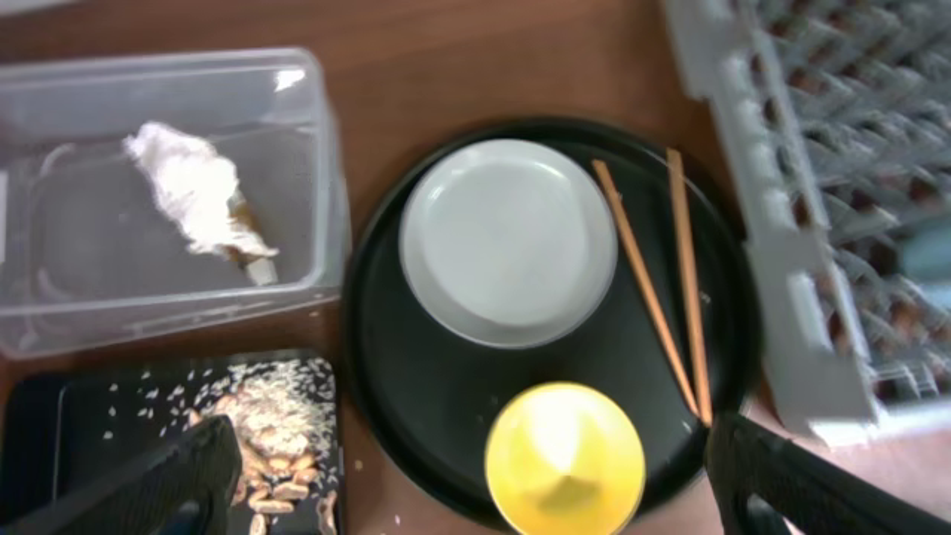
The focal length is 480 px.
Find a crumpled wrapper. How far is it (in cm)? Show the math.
Location: (195, 187)
Endpoints: (174, 223), (238, 186)
Size in pixels = √((238 - 174)² + (223 - 186)²) = 74 px
Real size ≈ 6.1 cm
Distance = focal length × real size / size in pixels = 480 × 6.1 / 74 = 39.6 cm
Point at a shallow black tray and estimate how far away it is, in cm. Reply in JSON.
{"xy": [61, 431], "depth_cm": 42.3}
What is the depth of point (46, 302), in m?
0.442
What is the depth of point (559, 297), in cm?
43.8
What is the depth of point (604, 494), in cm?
39.2
